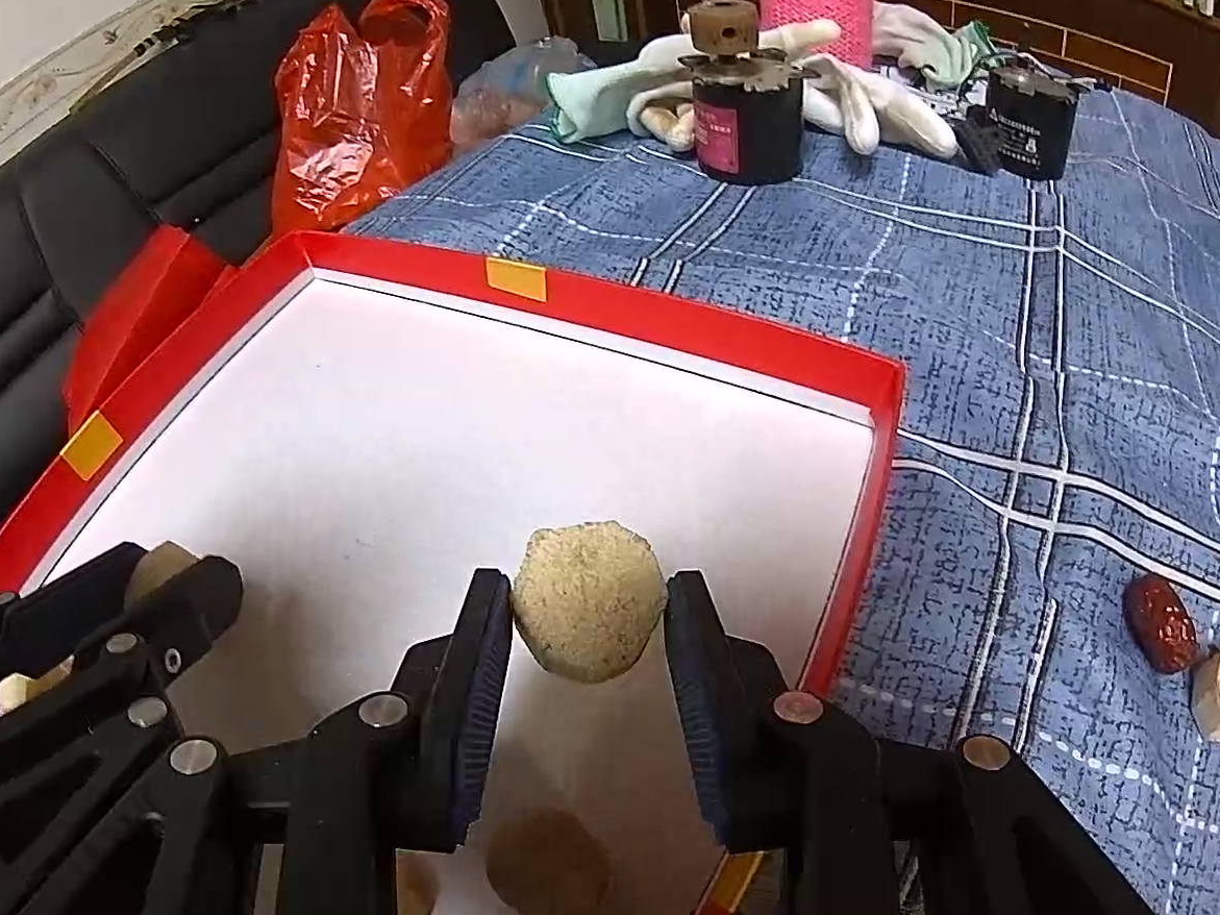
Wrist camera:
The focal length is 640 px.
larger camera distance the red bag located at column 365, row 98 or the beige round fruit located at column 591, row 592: the red bag
